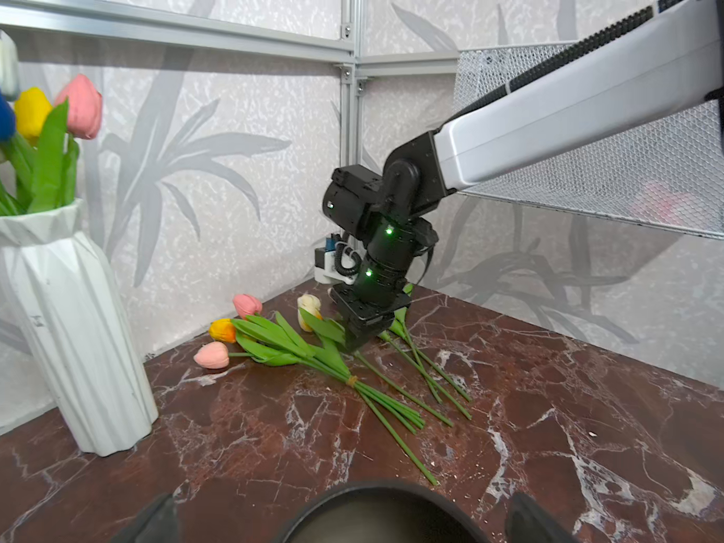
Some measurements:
Input: Taking x to grow rightward, would the offset dx = x_centre - x_object for the white ribbed ceramic vase be positive or negative?
Output: positive
Input: Where, left or right, would the white ribbed ceramic vase be in a left-right mirrored copy of the picture?
Output: right
